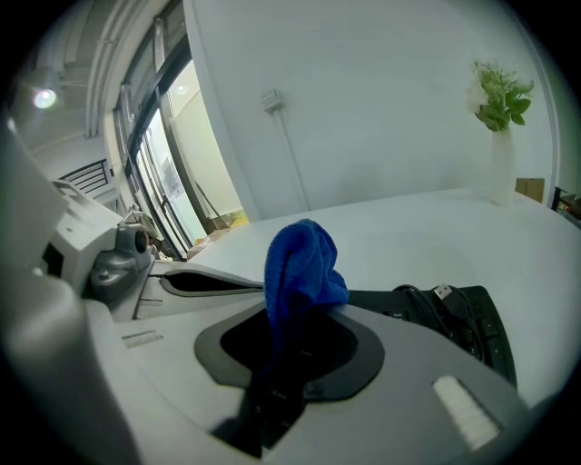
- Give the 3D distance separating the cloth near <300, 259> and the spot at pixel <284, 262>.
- 0.9 centimeters
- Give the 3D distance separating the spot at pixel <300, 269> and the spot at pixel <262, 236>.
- 38.2 centimeters
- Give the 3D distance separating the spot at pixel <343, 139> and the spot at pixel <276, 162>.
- 31.1 centimeters
